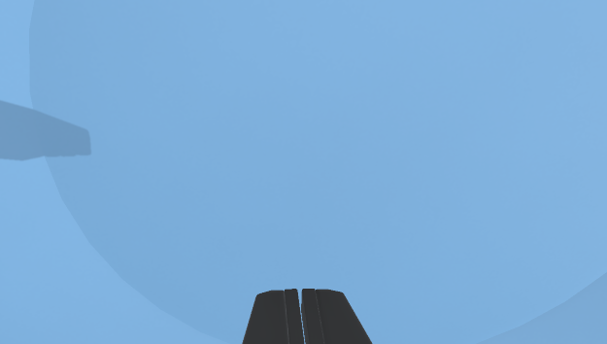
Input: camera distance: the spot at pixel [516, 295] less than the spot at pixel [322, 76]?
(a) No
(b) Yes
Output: a
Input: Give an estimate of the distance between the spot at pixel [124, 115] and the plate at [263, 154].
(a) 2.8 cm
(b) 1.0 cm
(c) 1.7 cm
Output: a
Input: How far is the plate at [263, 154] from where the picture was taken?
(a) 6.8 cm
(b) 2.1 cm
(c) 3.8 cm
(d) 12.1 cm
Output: d
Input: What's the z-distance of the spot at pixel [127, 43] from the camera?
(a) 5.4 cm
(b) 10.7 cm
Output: b
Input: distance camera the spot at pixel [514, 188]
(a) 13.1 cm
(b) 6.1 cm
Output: a
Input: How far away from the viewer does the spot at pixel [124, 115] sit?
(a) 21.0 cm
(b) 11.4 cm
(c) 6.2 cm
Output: b
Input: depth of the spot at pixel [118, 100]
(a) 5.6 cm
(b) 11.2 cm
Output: b
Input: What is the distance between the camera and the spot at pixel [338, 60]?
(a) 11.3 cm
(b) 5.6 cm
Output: a
